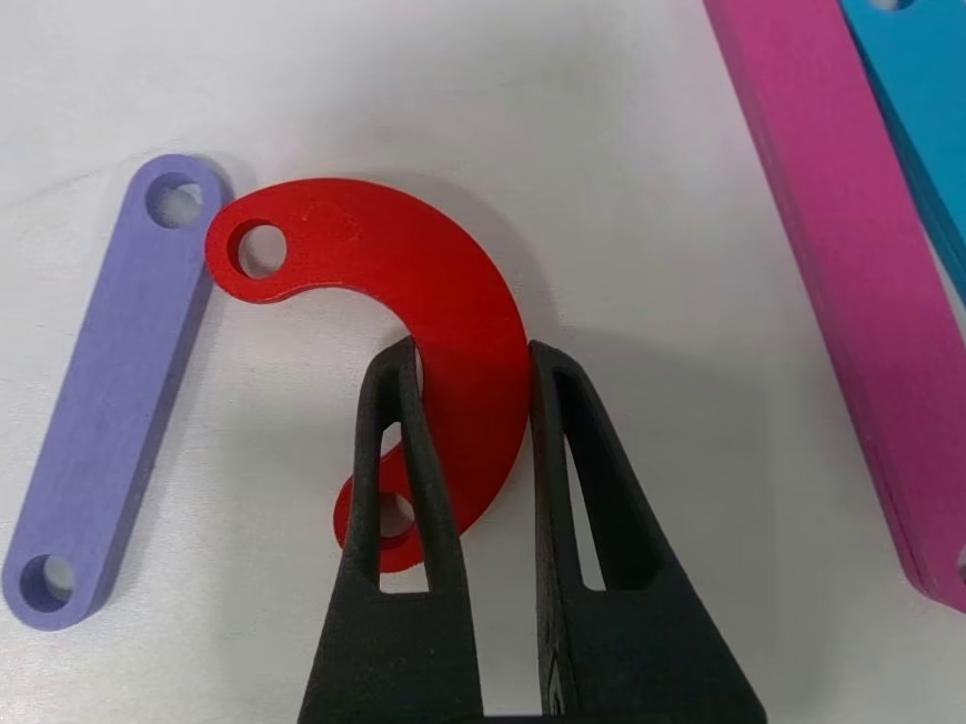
If the gripper is at the image centre, which way, right or left, must it move in the image to get away from the purple bar near x=112, y=388?
(a) right
(b) left
Answer: a
After the purple bar near x=112, y=388 and the pink bar near x=867, y=299 trade places, the pink bar near x=867, y=299 ends up on which side of where it started in the image, right or left?
(a) right
(b) left
Answer: b
If this photo were printed across a two-page spread, which page would the pink bar near x=867, y=299 be on, right or left?
(a) right
(b) left
Answer: a
